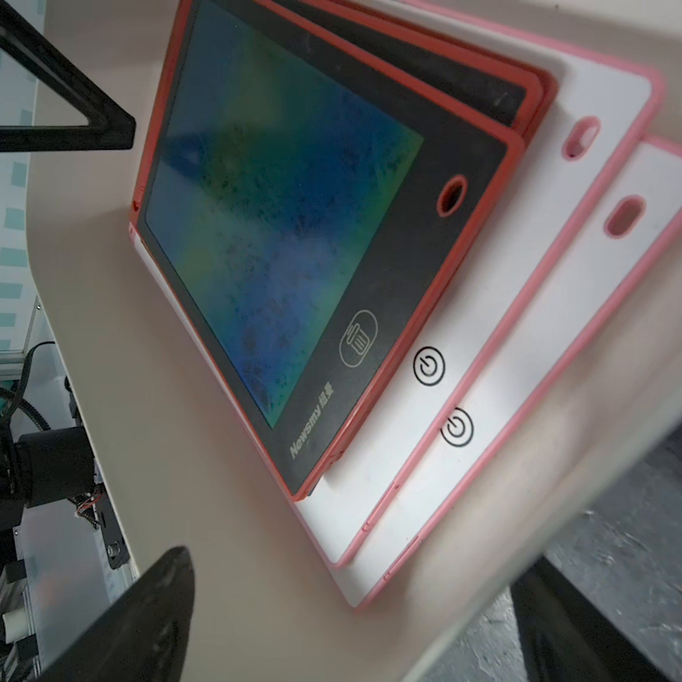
1. How should the TCP move, along its own three axes, to reach the tablet at (320, 184)? Answer in a sentence.
Reaching the tablet at (320, 184) means the fingers travel 1.4 cm to the left, 7.2 cm up and 10.6 cm forward.
